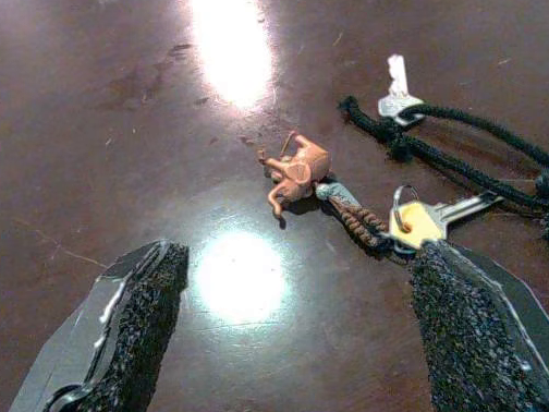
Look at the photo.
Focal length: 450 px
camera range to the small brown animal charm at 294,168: 189 mm
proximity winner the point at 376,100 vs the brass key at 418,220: the brass key at 418,220
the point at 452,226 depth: 182 mm
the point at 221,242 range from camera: 188 mm
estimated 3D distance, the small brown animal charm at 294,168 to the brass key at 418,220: 54 mm
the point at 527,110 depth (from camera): 210 mm
